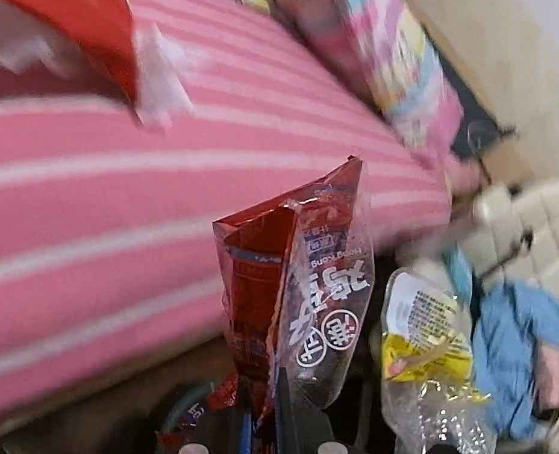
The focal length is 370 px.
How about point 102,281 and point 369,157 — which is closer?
point 102,281

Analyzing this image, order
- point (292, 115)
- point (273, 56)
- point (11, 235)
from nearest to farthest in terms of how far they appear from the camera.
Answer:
1. point (11, 235)
2. point (292, 115)
3. point (273, 56)

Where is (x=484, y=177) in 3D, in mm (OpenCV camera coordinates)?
(884, -243, 1429)

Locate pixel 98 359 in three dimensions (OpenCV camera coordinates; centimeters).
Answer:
(-14.9, 10.5, 26.4)

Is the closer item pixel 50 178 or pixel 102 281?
pixel 50 178

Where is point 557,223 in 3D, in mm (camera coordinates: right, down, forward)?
(897, -55, 955)

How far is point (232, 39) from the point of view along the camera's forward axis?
1.835 feet

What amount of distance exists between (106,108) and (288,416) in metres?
0.305

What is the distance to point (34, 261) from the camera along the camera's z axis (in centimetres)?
21.2

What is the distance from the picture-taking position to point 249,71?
53.8 cm

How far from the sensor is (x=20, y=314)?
7.85 inches

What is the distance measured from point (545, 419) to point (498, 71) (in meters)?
1.429

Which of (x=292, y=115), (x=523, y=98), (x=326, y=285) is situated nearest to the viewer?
(x=326, y=285)

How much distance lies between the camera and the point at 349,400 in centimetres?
100.0

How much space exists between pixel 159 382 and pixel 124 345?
1.626 feet

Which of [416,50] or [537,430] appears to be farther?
[416,50]

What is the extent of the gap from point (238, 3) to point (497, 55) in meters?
1.331

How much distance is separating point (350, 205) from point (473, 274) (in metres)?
0.959

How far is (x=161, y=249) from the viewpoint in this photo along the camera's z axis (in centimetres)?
30.0

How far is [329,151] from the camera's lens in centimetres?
59.3

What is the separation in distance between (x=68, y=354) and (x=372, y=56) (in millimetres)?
832

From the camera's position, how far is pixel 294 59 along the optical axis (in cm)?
71.6

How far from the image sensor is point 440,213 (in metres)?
1.072
